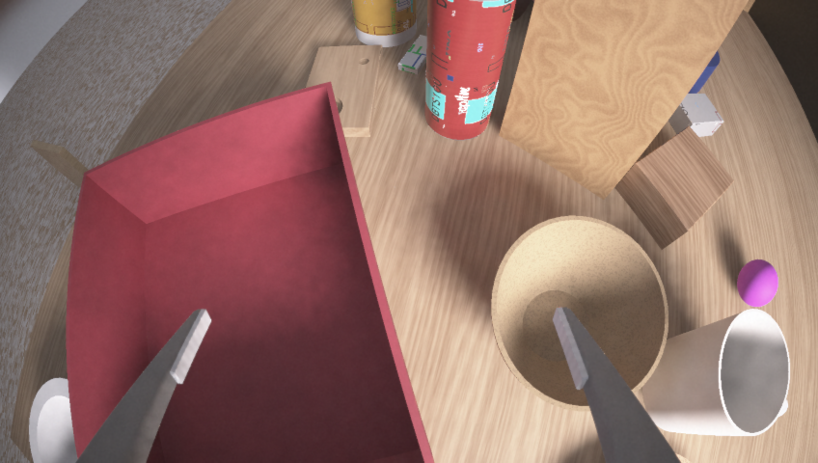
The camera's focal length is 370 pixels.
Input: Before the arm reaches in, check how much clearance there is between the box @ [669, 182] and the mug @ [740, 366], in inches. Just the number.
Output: 2.7
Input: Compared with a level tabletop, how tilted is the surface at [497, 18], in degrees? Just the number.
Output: 90
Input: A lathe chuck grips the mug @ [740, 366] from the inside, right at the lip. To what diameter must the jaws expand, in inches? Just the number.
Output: 2.8
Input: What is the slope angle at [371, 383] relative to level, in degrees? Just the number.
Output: 0
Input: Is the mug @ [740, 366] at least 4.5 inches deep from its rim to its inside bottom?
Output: No.
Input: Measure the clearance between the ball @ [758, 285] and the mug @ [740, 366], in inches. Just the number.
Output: 2.3
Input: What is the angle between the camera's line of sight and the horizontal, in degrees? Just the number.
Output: 66
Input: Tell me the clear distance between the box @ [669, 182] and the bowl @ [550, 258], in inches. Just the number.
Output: 2.4
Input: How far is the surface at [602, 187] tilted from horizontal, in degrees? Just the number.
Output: 90
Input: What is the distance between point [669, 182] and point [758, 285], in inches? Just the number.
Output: 4.6
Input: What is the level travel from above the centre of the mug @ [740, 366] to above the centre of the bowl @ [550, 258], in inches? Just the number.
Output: 4.5
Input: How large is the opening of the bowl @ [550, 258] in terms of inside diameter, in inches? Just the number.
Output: 4.1
